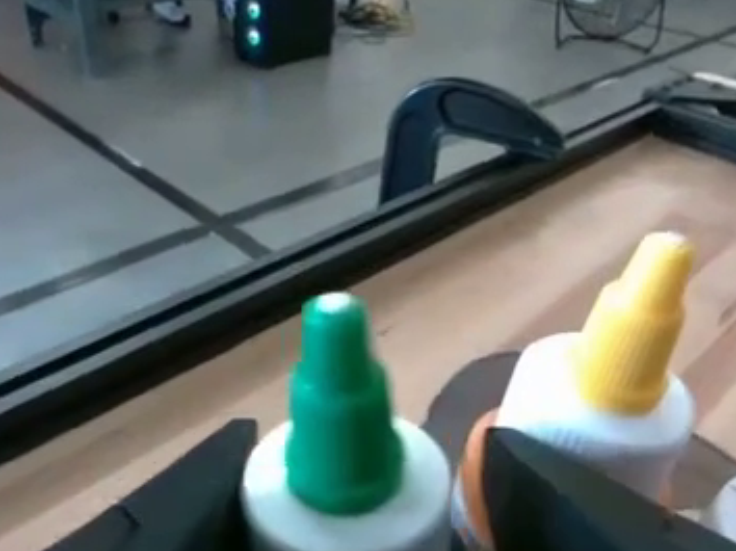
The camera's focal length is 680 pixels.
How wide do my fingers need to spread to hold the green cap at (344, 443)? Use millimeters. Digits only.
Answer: 11
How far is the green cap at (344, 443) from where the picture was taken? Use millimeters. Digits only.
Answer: 77
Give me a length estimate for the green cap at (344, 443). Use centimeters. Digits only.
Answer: 2.6
